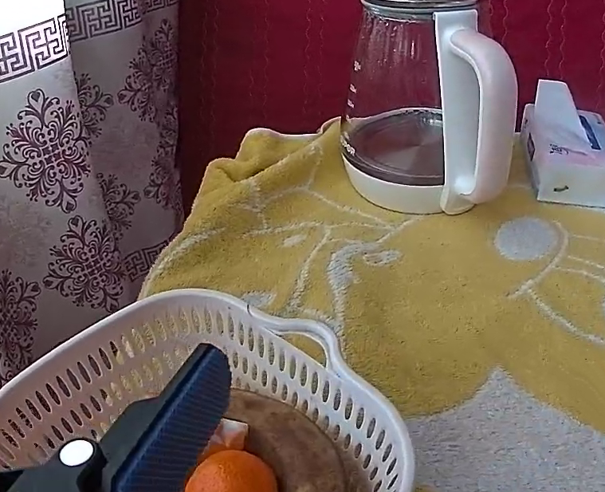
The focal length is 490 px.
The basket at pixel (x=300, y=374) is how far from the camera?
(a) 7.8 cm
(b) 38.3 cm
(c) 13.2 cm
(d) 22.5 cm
(d) 22.5 cm
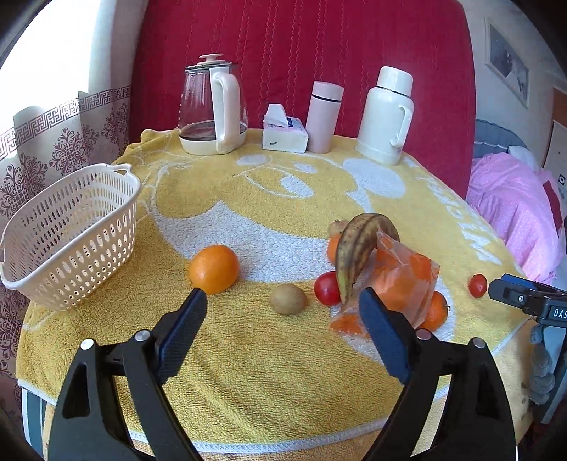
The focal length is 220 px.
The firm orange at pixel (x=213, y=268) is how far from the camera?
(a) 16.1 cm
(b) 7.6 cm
(a) 16.1 cm
